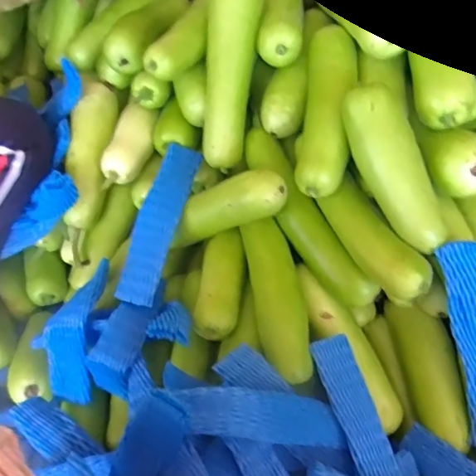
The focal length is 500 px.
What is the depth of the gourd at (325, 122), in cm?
59.3
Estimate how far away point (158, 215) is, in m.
0.645
